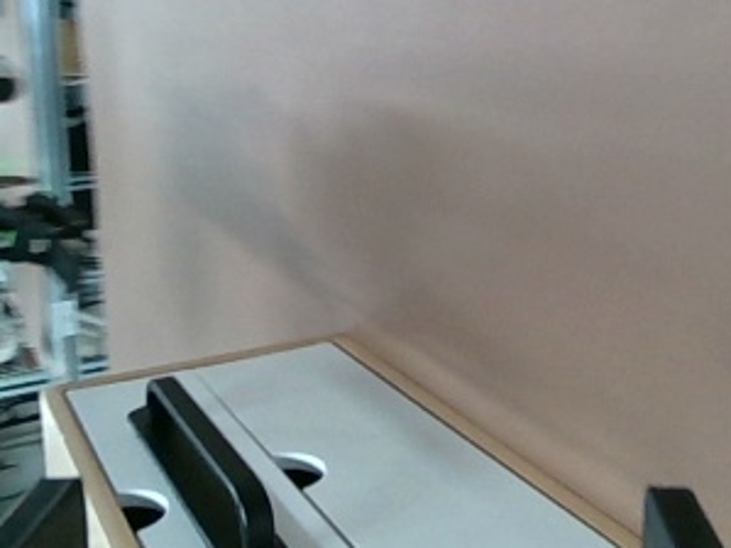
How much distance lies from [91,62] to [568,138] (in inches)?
43.77

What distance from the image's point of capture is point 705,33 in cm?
35.2

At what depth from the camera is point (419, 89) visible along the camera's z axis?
0.555 m

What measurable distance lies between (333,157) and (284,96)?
9.6 centimetres

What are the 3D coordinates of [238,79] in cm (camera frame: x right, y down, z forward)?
(-11.2, -17.2, 83.1)

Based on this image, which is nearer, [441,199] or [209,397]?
[441,199]

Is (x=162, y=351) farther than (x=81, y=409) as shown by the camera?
Yes

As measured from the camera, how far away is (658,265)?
15.60 inches

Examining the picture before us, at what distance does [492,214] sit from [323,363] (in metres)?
0.200

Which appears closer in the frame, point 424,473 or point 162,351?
point 424,473

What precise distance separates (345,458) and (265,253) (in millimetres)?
344

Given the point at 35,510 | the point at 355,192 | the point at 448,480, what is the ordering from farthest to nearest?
the point at 355,192
the point at 448,480
the point at 35,510

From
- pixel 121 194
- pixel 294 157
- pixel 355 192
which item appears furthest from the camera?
pixel 121 194

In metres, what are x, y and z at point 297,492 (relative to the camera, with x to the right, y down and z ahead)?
(-0.032, 0.105, 0.479)

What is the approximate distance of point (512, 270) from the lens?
0.496 m

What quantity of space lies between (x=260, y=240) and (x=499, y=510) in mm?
425

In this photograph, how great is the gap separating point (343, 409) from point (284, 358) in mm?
98

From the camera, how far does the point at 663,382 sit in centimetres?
40.5

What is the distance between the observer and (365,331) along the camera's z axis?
667 millimetres

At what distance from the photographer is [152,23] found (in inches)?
42.27

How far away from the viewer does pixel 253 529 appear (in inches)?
16.21

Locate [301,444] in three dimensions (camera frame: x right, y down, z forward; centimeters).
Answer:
(-3.4, 9.2, 53.6)

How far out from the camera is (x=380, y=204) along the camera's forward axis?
2.032 feet
